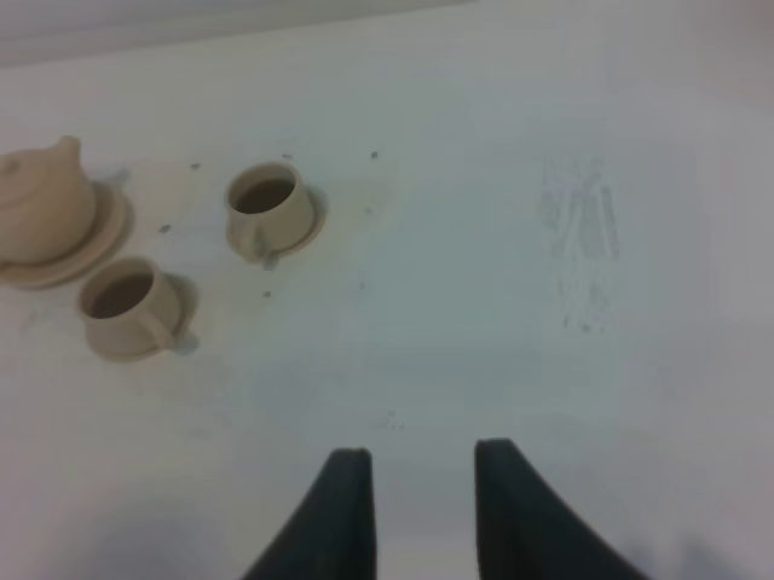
Operator: How wide is the cups from the gripper's point of view in cm? Just the number.
Robot: 6.3
Operator: Work out how far the teapot is from the camera's viewpoint. I need it in cm. Just the number.
Robot: 52.2
Operator: Can you tell how far the cups is from the camera in cm? Just the number.
Robot: 48.9
Operator: How far would I have to move to get from the teapot @ (42, 199) to the cups @ (121, 308) in a straight line in cm? Just the number.
Robot: 10.7
